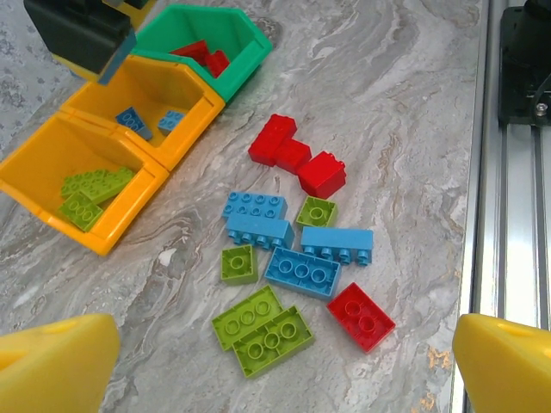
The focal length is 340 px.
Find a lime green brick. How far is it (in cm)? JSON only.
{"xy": [318, 212], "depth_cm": 33.9}
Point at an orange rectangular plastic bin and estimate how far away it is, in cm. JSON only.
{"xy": [153, 86], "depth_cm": 49.0}
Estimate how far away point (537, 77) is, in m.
0.368
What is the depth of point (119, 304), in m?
0.357
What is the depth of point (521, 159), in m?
0.338
